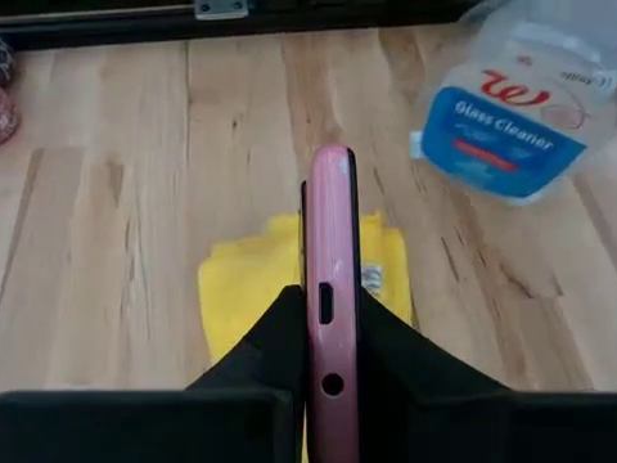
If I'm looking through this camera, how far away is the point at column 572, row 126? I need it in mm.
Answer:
258 millimeters
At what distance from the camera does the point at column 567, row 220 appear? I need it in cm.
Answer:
32.7 centimeters
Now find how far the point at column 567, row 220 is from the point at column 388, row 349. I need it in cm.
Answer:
31.5 centimeters
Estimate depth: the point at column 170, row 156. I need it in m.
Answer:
0.341 meters
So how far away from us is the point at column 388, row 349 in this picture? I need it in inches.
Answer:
2.9 inches
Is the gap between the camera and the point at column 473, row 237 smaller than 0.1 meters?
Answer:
no
